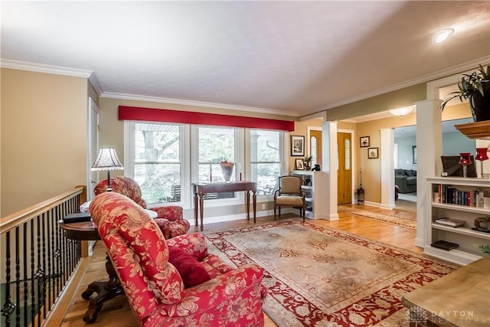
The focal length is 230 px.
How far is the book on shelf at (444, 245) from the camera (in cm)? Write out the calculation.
Edges: (432, 242), (456, 248)
Real size ≈ 31.5 cm
Size in the image = √((456 − 432)² + (248 − 242)²) = 25 px
Distance from the camera = focal length × real size / size in the image = 230 × 31.5 / 25 = 289.8 cm
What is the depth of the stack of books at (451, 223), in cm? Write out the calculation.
Edges: (435, 220), (464, 225)
Real size ≈ 38.1 cm
Size in the image = √((464 − 435)² + (225 − 220)²) = 29 px
Distance from the camera = focal length × real size / size in the image = 230 × 38.1 / 29 = 302.2 cm
